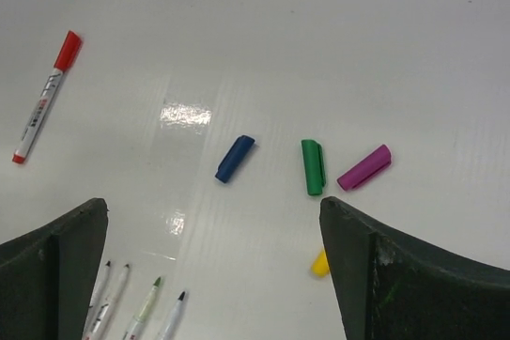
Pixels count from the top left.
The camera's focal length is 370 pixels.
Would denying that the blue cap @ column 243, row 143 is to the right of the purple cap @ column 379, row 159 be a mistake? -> no
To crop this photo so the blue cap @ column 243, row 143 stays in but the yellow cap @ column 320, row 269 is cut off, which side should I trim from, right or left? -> right
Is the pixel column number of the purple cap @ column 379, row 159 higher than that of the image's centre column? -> yes
